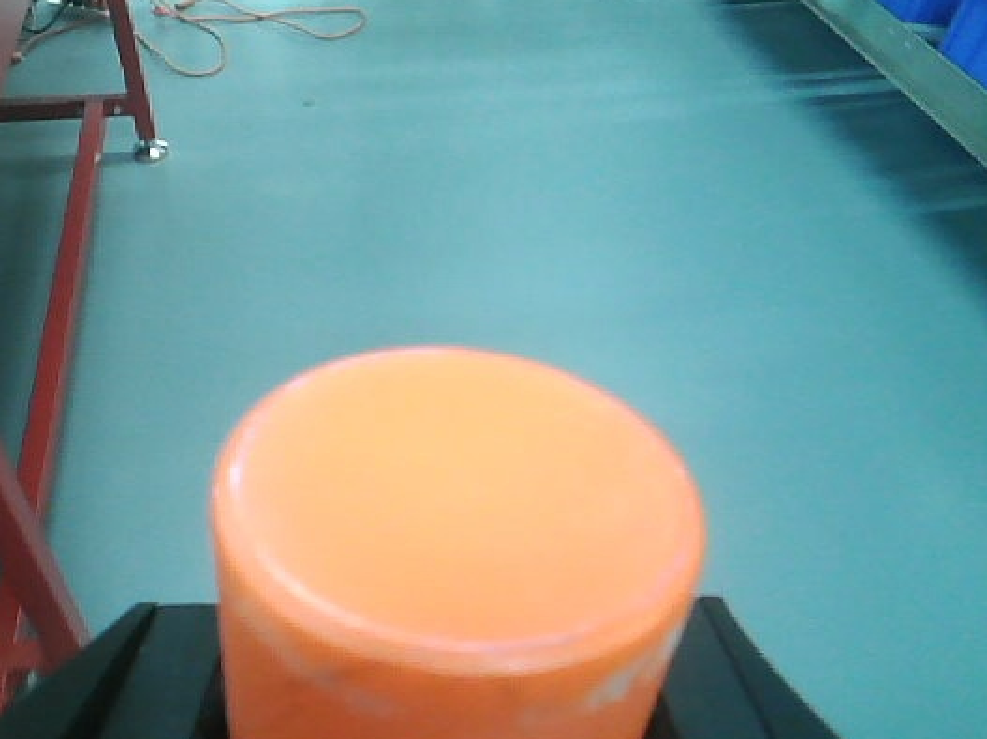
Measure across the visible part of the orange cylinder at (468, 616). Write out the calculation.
Actual span ≈ 4.7 cm
Edge pixels: (220, 616), (688, 616)
Span in the image = 688 − 220 = 468 px
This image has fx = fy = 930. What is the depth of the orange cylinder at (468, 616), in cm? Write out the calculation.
Depth = focal length × actual span / span in the image = 930 × 4.7 / 468 = 9.3 cm
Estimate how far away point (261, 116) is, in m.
2.158
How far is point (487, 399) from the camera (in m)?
0.108
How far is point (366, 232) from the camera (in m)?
1.865
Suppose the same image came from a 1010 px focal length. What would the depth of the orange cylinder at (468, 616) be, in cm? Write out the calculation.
Depth = focal length × actual span / span in the image = 1010 × 4.7 / 468 = 10.1 cm
